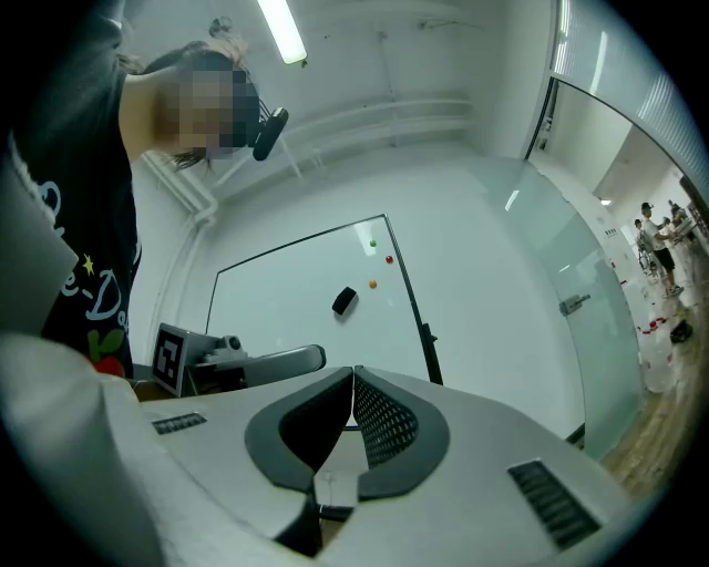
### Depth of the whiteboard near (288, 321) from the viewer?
The depth is 0.7 metres.

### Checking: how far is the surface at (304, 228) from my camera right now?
Around 1.4 metres.

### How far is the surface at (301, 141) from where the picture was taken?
Somewhere near 1.5 metres.

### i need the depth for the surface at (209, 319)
About 0.8 metres.

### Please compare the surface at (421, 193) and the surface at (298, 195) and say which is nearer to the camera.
The closer one is the surface at (421, 193).

